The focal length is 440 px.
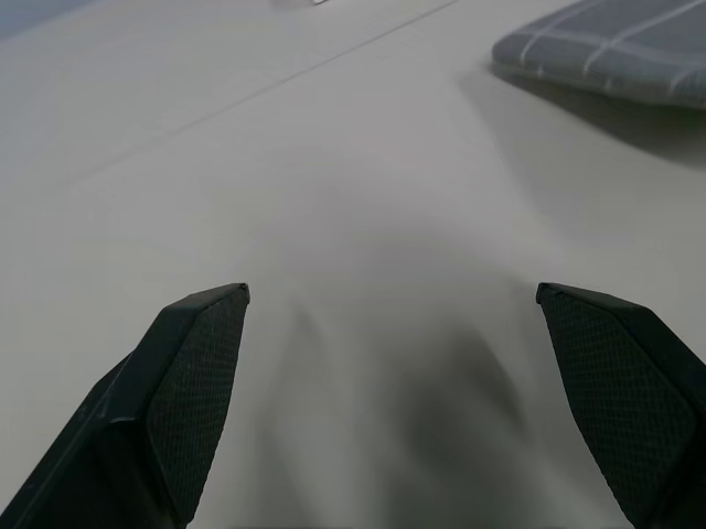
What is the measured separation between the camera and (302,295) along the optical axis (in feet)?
0.467

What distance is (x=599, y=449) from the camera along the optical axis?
0.246ft

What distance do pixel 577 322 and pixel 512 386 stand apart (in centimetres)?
3.1

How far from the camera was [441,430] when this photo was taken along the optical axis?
0.354 ft

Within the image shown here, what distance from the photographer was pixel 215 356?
8.1 cm

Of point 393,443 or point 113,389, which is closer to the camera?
point 113,389

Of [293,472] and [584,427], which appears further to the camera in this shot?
[293,472]

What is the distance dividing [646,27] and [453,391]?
161 mm

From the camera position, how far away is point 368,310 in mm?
134

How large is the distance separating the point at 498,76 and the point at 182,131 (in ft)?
0.571

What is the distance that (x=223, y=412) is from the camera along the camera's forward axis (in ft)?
0.278

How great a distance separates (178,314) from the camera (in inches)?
2.90

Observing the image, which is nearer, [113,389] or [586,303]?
[113,389]

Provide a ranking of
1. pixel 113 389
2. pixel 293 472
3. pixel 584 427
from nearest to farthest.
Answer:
1. pixel 113 389
2. pixel 584 427
3. pixel 293 472

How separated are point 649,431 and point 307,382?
8.2cm

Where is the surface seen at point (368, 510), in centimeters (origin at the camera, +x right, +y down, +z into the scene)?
(0.4, 5.7, 9.9)

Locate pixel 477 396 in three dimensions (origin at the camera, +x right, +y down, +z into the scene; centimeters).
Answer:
(3.2, 3.4, 11.1)

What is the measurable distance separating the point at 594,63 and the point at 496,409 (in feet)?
0.453

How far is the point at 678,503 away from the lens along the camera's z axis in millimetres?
61

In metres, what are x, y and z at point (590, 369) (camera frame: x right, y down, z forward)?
(0.044, 0.019, 0.080)

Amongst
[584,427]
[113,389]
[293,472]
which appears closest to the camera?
[113,389]

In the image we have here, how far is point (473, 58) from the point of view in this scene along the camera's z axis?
0.227m
